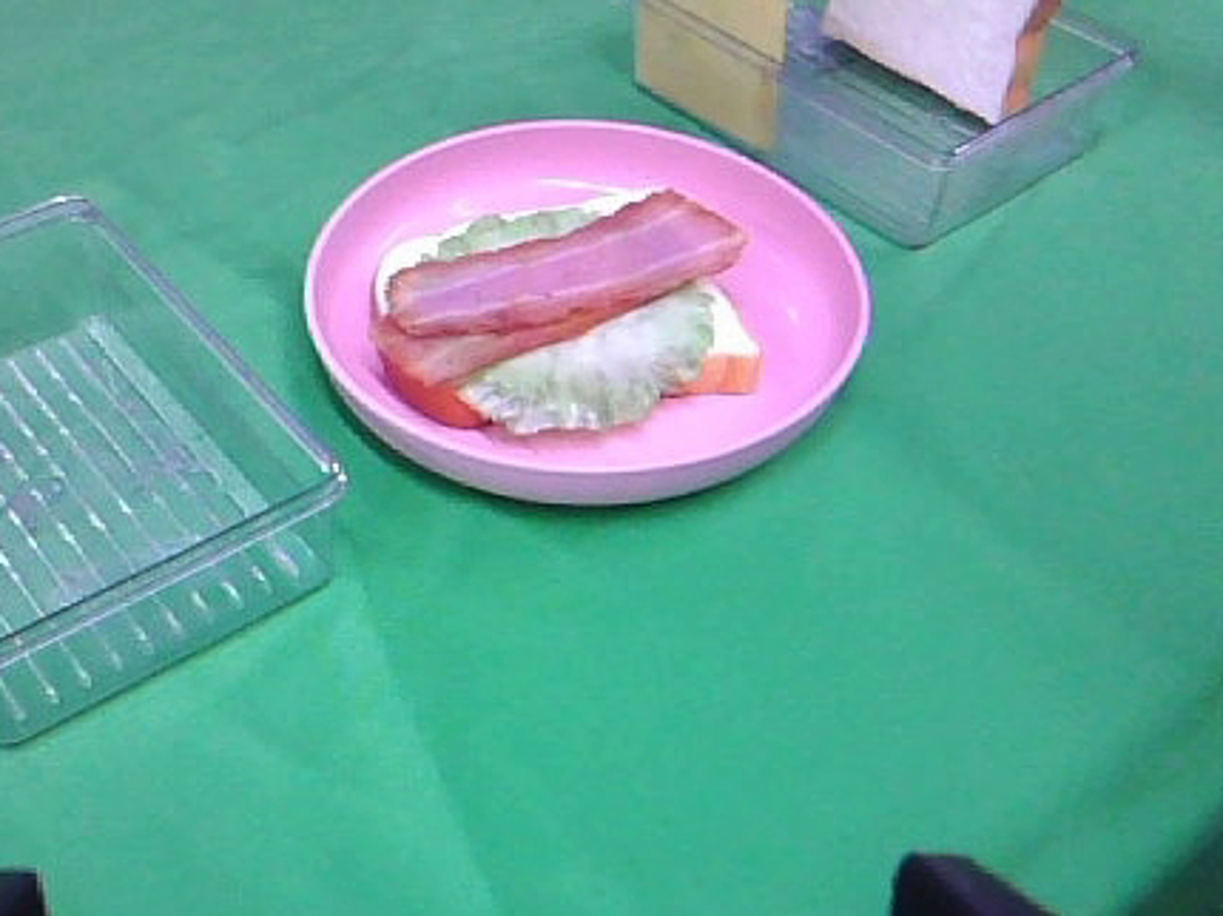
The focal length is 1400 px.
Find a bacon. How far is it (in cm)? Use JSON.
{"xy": [593, 271], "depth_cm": 52.6}
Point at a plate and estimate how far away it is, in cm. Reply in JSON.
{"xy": [794, 283], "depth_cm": 55.2}
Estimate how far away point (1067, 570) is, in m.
0.474
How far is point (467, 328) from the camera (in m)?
0.506
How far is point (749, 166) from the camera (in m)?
0.573
